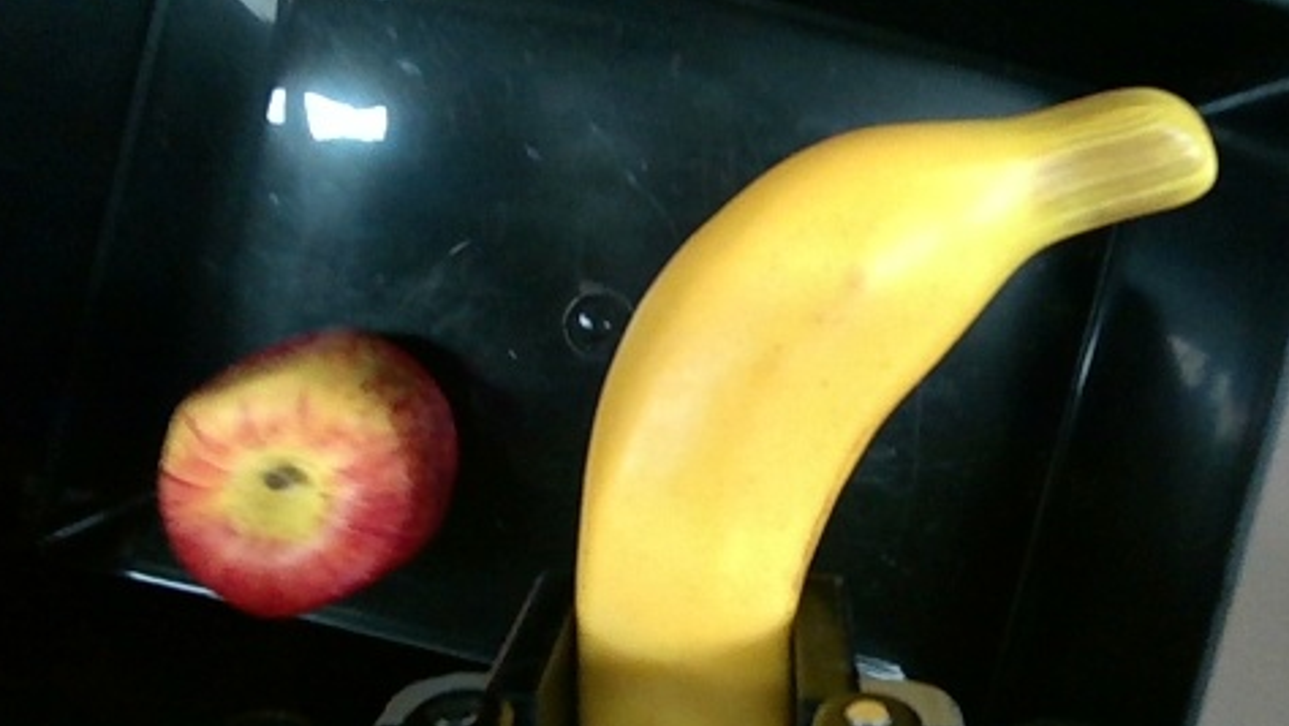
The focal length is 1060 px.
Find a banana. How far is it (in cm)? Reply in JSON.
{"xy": [795, 319], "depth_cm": 13.4}
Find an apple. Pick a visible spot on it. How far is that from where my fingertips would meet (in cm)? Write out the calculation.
Where the fingertips would meet: pixel (687, 676), depth ~ 16.4 cm
Apple: pixel (305, 463), depth ~ 25.2 cm
Forward = object depth - fingertip depth = 25.2 - 16.4 = 8.8 cm
Right of the fingertips ~ -9.7 cm
Down from the fingertips ~ -1.8 cm
Distance = sqrt(forward**2 + right**2 + down**2) = sqrt(8.8**2 + (-9.7)**2 + (-1.8)**2) = 13.2 cm
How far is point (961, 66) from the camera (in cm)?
32.2
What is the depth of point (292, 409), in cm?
25.4
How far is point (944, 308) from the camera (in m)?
0.138
